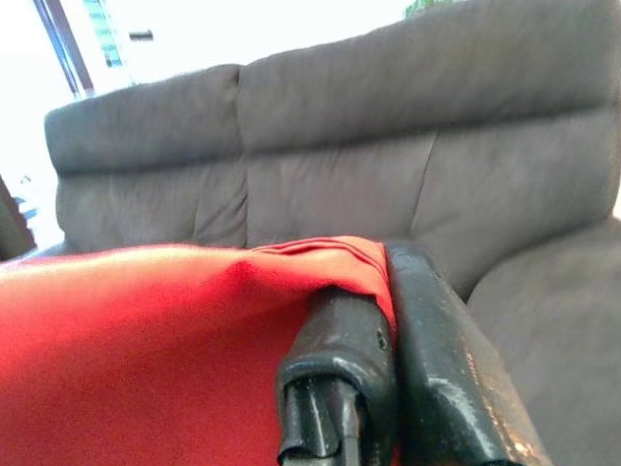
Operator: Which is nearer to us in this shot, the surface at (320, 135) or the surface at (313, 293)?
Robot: Weighing the surface at (320, 135) against the surface at (313, 293) for camera distance, the nearer is the surface at (313, 293).
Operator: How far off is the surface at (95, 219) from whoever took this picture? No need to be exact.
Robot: The camera sees the surface at (95, 219) at a depth of 104 cm.
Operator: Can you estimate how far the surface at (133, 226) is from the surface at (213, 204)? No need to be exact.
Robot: The distance of the surface at (213, 204) from the surface at (133, 226) is about 24 cm.
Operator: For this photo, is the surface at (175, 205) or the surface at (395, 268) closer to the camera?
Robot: Between the surface at (175, 205) and the surface at (395, 268), the lens is nearest to the surface at (395, 268).
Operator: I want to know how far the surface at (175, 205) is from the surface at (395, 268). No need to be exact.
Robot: The segment joining the surface at (175, 205) and the surface at (395, 268) has a length of 94 cm.
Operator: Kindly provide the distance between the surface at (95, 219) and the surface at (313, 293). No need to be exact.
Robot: The real-world distance between the surface at (95, 219) and the surface at (313, 293) is approximately 113 cm.
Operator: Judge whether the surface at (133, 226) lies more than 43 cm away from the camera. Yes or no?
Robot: Yes
